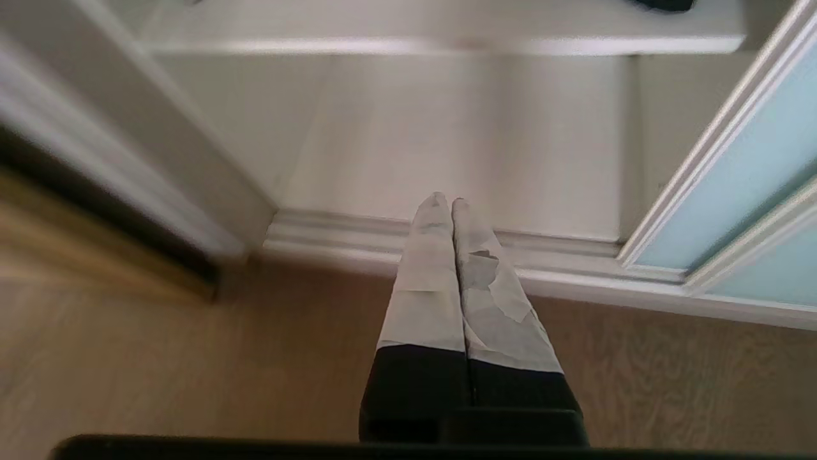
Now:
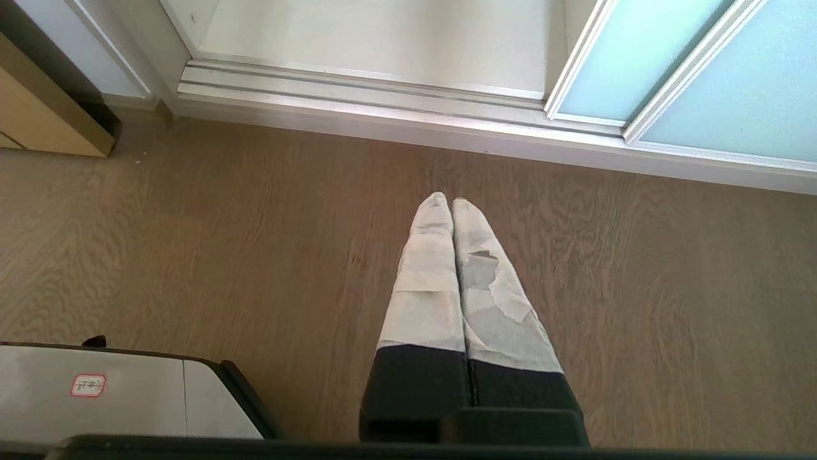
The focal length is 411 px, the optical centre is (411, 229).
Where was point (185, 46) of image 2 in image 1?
[268, 205]
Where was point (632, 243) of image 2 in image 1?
[733, 410]
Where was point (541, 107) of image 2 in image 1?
[615, 254]
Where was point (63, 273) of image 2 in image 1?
[169, 418]
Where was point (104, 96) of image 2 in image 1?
[206, 254]
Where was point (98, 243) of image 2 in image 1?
[197, 389]
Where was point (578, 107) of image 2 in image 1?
[657, 259]
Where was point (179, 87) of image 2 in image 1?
[264, 243]
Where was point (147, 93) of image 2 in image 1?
[238, 251]
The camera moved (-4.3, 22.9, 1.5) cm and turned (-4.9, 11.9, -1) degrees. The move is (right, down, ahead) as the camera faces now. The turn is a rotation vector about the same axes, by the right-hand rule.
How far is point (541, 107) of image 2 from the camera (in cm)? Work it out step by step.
Match in image 1: (615, 254)
Lens distortion: small
Without the rotation = (615, 254) rotated by (4.9, -11.9, 1) degrees = (517, 221)
Shift in y = 221 - 107 = 114 px
Pixels from centre = 221 - 229 = -8 px
Depth = (focal length * move down - pixels from centre * move ahead) / shift = (411 * 22.9 - (-8) * 1.5) / 114 = (9411.9 - (-12)) / 114 = 9423.9 / 114 = 82.7 cm
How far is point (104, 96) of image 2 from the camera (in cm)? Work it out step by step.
Match in image 1: (206, 254)
Lens distortion: small
Without the rotation = (206, 254) rotated by (4.9, -11.9, 1) degrees = (85, 215)
Shift in y = 215 - 96 = 119 px
Pixels from centre = 215 - 229 = -14 px
Depth = (focal length * move down - pixels from centre * move ahead) / shift = (411 * 22.9 - (-14) * 1.5) / 119 = (9411.9 - (-21)) / 119 = 9432.9 / 119 = 79.3 cm
